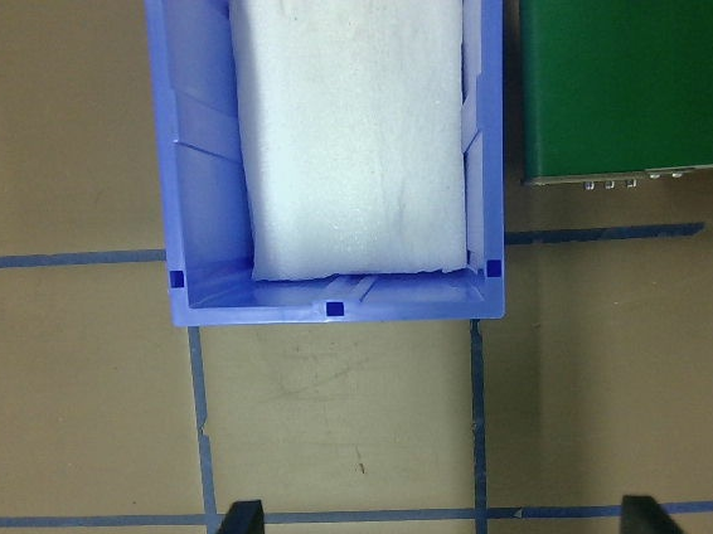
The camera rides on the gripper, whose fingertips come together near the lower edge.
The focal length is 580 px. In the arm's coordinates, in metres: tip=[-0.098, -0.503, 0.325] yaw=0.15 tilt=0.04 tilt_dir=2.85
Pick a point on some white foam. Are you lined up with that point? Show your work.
White foam: at (352, 82)
Going straight down, the gripper lands at: (425, 335)
Offset right in the picture ~ -0.051 m
Offset up in the picture ~ 0.196 m
Picture right, in the arm's axes = (cos(yaw), sin(yaw)) = (cos(0.15), sin(0.15)) = (0.989, 0.149)
Picture up, in the arm's axes = (-sin(yaw), cos(yaw)) = (-0.149, 0.989)
Move = offset right * picture right + offset up * picture up = -0.051 * (0.989, 0.149) + 0.196 * (-0.149, 0.989) = (-0.080, 0.186) m
Target = tip + move = (-0.098, -0.503) + (-0.080, 0.186) = (-0.178, -0.317) m
Distance to move = sqrt((-0.080)**2 + 0.186**2) = 0.202 m
Lined up (within 0.02 m)? 0.202 >= 0.02, so no
